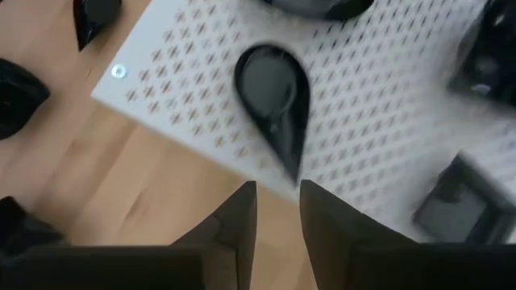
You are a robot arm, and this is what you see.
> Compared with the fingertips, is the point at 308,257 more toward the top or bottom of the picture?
bottom
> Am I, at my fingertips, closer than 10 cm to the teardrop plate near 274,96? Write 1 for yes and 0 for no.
1
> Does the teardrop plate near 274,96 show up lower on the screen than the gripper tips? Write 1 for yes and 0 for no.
0
